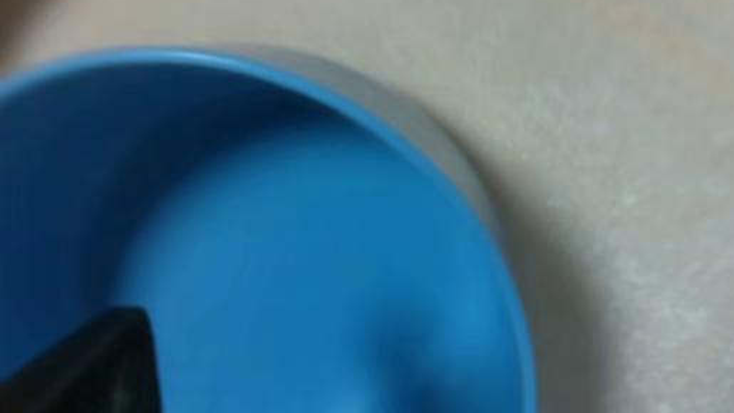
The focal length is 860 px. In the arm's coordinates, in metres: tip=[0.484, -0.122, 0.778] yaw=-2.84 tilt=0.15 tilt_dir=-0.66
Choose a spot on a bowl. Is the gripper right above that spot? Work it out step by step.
Bowl: pixel (300, 231)
Spot straight below the gripper: (500, 200)
Error right in the picture: about -0.044 m
Error up in the picture: about -0.007 m
Picture right, in the arm's axes = (cos(yaw), sin(yaw)) = (cos(-2.84), sin(-2.84)) = (-0.955, -0.297)
Picture up, in the arm's axes = (-sin(yaw), cos(yaw)) = (0.297, -0.955)
Move = error right * picture right + error up * picture up = -0.044 * (-0.955, -0.297) + (-0.007) * (0.297, -0.955) = (0.040, 0.020) m
Target = tip + move = (0.484, -0.122) + (0.040, 0.020) = (0.524, -0.102) m
Length of the move = sqrt(0.040^2 + 0.020^2) = 0.045 m
Lined up (within 0.02 m)? 0.045 >= 0.02, so no
